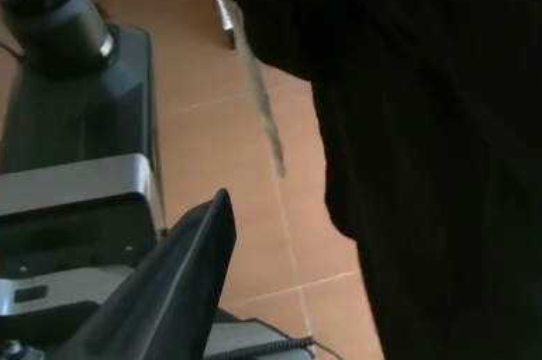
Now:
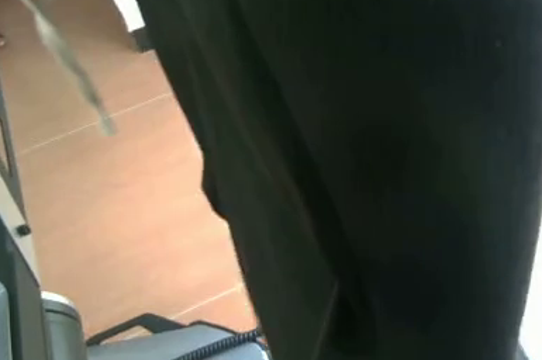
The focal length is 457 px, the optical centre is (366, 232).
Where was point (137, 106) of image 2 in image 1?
[221, 101]
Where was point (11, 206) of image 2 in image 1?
[158, 204]
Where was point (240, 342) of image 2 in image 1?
[291, 346]
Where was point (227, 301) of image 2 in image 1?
[283, 302]
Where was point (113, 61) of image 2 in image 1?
[206, 54]
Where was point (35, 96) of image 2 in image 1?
hidden
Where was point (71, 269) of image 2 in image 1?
hidden
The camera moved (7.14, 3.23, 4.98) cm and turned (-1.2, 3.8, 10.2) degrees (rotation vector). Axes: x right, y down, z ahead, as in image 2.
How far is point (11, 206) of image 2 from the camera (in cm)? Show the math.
In image 1: (158, 204)
Lens distortion: too large to triangulate
Depth by eye ≈ 40.4 cm
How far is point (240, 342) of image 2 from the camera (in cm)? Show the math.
In image 1: (291, 346)
Lens distortion: small
Without the rotation = (291, 346) rotated by (1.2, -3.8, -10.2) degrees = (281, 351)
Parallax in x = 281 - 240 = 41 px
Pixels from centre = 281 - 366 = -85 px
Depth = (focal length * move right - pixels from centre * move ahead) / parallax = (457 * 7.14 - (-85) * 4.98) / 41 = (3262.98 - (-423.3)) / 41 = 3686.28 / 41 = 89.9 cm
